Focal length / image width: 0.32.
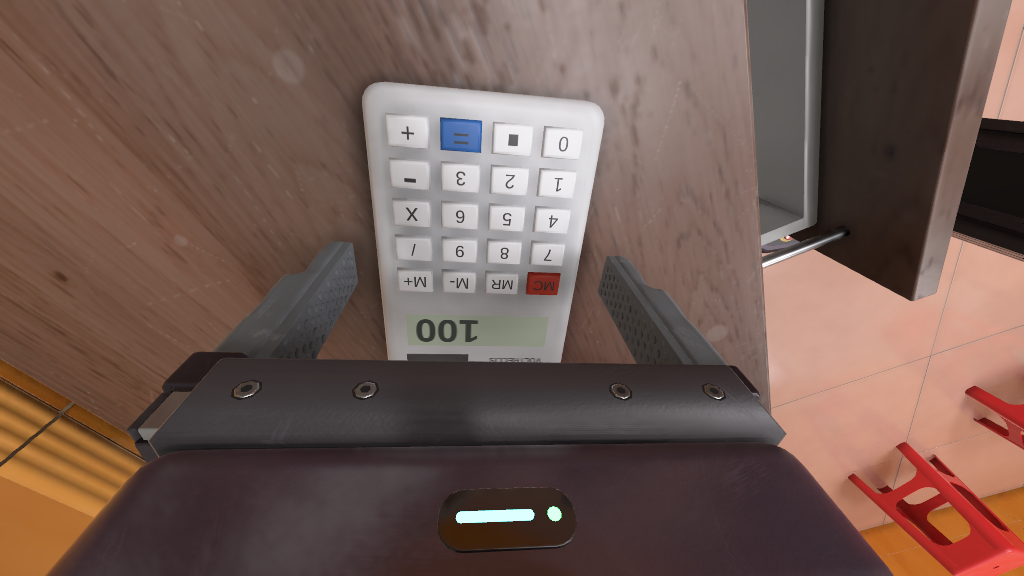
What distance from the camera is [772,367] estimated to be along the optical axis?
1.446m

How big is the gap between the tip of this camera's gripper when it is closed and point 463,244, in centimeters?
1.7

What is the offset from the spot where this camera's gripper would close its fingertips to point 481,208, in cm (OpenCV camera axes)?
(-0.1, -2.8, 0.2)

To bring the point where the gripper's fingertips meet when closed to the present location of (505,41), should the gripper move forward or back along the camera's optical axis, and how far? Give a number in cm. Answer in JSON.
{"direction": "back", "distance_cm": 1.8}

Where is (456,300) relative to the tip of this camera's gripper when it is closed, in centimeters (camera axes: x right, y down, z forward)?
(-1.6, 1.5, 2.3)

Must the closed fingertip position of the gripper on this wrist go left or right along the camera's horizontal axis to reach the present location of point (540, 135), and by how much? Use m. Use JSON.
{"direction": "right", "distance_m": 0.025}

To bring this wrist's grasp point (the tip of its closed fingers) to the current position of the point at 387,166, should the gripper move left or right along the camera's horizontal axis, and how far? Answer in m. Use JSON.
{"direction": "left", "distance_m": 0.040}

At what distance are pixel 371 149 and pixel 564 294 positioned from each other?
0.114 metres

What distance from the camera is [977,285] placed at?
4.295ft

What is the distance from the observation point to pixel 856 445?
179.8 cm

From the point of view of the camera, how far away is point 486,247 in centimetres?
17.4

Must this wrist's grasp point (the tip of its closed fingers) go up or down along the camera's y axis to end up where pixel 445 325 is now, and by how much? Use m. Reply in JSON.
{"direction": "down", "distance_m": 0.029}

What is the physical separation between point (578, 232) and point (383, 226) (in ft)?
0.302

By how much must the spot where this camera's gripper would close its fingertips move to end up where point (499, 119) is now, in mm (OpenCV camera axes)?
(8, -61, -15)

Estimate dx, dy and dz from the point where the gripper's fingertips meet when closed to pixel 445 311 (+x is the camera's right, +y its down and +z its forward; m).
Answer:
(-0.022, 0.021, 0.026)

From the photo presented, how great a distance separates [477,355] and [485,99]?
130 mm

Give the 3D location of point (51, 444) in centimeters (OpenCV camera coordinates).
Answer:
(-26.8, 9.1, 20.9)

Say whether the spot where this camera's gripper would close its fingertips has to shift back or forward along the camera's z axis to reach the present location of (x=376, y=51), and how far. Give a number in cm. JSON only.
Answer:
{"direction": "back", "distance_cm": 2.0}

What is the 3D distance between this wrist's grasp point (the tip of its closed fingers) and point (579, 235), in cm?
5.0

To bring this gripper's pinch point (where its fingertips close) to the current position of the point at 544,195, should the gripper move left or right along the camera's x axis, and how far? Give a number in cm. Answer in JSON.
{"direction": "right", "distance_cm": 2.7}
